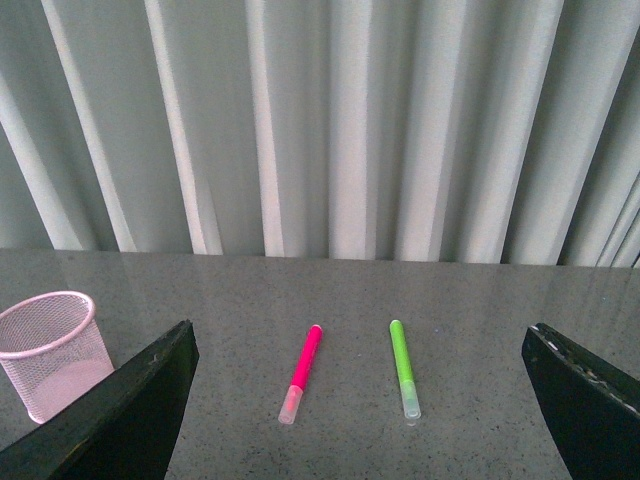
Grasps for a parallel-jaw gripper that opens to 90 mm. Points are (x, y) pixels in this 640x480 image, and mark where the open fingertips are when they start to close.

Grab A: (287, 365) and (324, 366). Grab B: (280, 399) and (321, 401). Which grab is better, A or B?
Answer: A

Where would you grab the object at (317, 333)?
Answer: [[289, 365], [320, 371]]

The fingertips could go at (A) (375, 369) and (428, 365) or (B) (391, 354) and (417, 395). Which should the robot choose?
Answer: A

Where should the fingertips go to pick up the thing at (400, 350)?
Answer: [[385, 366], [418, 366]]

